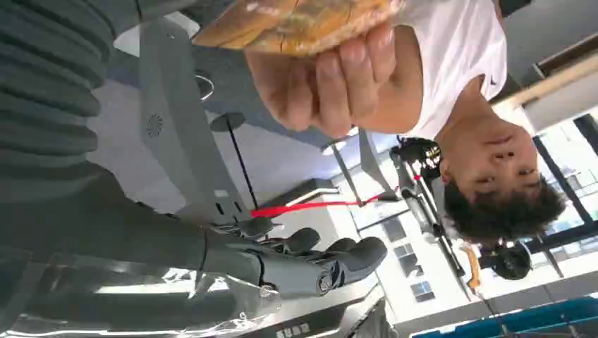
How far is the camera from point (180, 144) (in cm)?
109.7

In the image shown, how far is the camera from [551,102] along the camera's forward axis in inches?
86.40

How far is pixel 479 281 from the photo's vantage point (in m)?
1.484

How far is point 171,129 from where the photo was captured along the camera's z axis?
112.8 centimetres

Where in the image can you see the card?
[296,21]

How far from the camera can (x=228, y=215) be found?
1.086 meters

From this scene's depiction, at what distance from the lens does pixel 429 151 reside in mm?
1744

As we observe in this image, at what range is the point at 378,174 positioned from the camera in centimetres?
321.8
